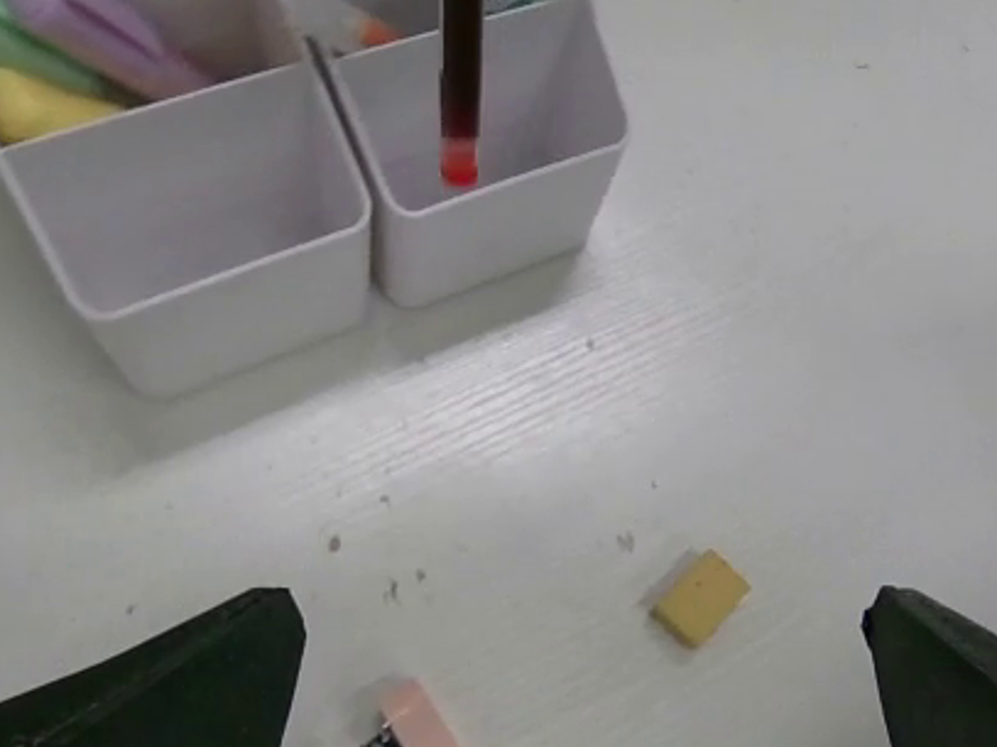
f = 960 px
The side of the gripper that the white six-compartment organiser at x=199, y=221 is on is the left.
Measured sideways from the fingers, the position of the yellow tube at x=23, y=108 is 16.2 cm to the left.
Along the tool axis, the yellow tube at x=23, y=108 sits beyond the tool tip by 17.3 cm.
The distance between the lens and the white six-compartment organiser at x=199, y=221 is 32.9 cm.
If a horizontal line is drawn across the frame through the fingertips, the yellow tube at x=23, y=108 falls above it.
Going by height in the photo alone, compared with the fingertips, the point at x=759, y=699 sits lower.
